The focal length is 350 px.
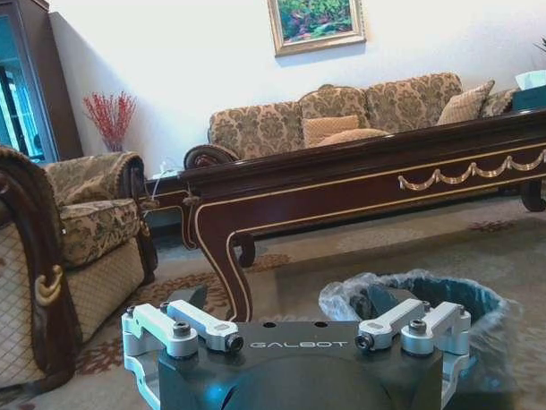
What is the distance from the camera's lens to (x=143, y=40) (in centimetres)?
299.5

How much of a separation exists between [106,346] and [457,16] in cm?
359.0

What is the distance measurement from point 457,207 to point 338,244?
3.024 ft

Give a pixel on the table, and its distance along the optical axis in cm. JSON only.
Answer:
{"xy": [357, 183], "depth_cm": 103.4}

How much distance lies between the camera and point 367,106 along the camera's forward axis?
2873mm

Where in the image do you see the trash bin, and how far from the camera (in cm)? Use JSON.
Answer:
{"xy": [430, 290], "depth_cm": 59.9}

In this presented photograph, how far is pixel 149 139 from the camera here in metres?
3.078

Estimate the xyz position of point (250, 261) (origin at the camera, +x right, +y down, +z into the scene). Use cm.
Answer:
(-11.5, 28.7, 177.9)

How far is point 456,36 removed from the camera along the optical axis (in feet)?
10.181

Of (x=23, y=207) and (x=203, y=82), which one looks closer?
(x=23, y=207)

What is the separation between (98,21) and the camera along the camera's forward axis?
2964 mm

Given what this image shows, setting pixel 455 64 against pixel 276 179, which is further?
pixel 455 64

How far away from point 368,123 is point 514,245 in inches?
66.01

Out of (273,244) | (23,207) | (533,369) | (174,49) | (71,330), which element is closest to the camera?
(533,369)

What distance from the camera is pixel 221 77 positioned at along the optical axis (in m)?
3.055

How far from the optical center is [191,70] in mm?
3037

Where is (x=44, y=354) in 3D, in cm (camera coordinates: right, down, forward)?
(-59.3, 38.7, 89.5)

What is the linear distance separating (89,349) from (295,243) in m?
1.207

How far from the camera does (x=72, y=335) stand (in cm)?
100.4
